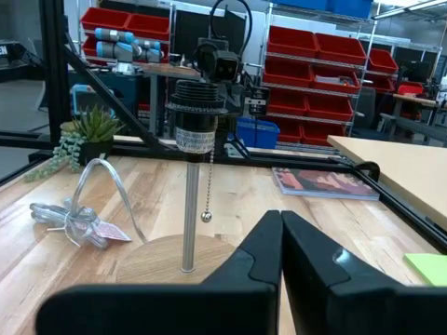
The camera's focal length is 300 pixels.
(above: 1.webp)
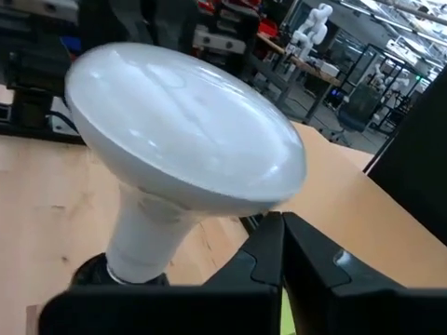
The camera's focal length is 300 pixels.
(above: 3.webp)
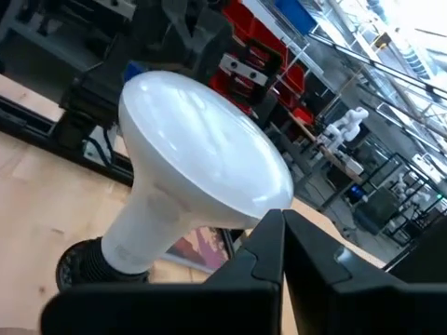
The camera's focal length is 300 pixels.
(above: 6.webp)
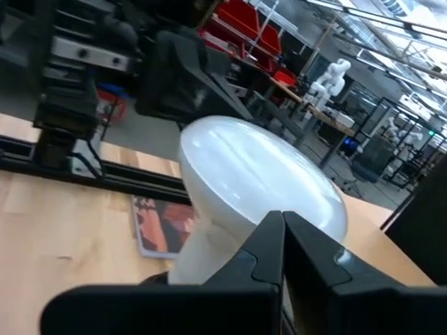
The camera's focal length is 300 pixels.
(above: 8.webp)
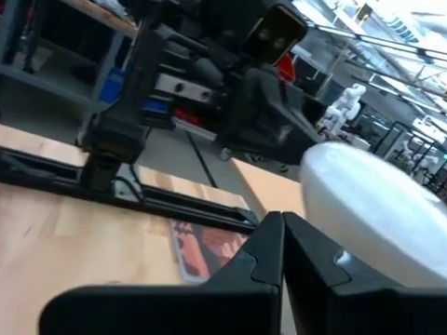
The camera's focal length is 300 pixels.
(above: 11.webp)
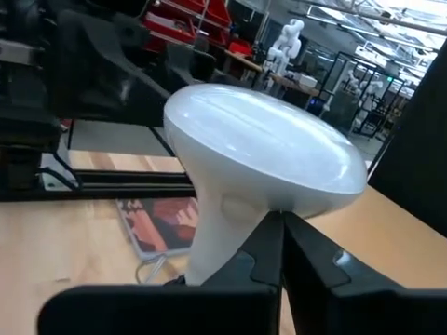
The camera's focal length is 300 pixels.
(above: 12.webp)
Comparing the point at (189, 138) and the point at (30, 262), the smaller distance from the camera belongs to the point at (189, 138).
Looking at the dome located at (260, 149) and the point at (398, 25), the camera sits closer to the dome located at (260, 149).
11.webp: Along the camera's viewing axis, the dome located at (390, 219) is 0.111 m out.
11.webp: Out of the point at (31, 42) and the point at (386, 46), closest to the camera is the point at (31, 42).
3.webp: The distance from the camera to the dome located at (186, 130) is 0.102 m.
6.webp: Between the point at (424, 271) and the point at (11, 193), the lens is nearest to the point at (11, 193).
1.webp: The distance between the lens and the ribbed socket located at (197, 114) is 0.244 m.
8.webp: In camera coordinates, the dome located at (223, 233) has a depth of 0.132 m.
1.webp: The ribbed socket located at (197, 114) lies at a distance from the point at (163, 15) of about 3.873 m.
